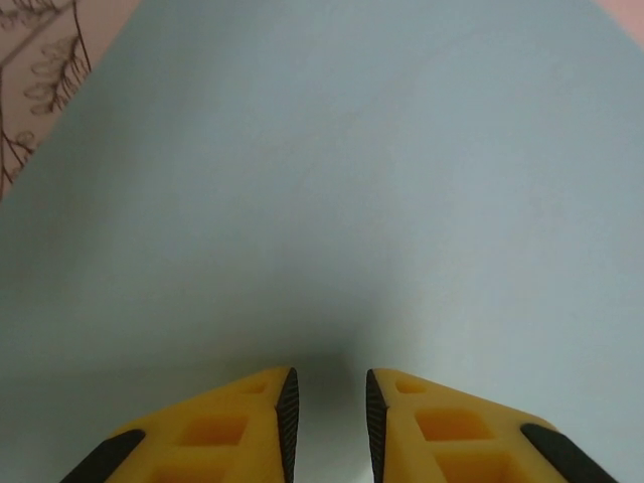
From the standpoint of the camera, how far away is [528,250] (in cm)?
10.5

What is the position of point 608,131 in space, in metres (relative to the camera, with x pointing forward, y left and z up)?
(0.105, -0.076, 0.030)

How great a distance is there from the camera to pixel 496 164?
0.10 meters

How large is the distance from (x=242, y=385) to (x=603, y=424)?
4.30 inches

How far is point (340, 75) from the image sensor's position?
9.2 cm

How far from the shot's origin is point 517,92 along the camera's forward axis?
0.326ft

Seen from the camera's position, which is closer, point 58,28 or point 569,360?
point 58,28

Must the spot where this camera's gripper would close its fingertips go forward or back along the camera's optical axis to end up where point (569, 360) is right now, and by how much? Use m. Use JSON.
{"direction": "forward", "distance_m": 0.018}

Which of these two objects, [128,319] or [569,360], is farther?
[569,360]

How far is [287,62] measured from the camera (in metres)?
0.09

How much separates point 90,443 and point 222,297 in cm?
4.7

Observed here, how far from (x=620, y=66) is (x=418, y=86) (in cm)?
5.7

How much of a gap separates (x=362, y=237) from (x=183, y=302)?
0.149ft

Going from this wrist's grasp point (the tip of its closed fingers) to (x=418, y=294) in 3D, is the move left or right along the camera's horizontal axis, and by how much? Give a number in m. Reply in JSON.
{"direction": "right", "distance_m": 0.022}

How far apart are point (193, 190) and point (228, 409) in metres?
0.05

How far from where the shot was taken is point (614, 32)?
10.2 centimetres

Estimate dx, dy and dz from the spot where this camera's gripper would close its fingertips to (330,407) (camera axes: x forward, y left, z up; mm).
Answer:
(7, 0, -8)

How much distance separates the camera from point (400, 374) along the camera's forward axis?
0.274 ft

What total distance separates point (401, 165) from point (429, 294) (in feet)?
0.11

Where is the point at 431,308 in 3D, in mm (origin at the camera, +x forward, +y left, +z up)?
(102, -28, -17)

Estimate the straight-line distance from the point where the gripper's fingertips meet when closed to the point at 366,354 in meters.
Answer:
0.01

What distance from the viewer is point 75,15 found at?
8.2 cm

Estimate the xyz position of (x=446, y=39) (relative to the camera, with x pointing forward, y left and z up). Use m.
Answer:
(0.095, -0.029, 0.049)

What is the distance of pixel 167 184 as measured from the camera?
0.290 feet
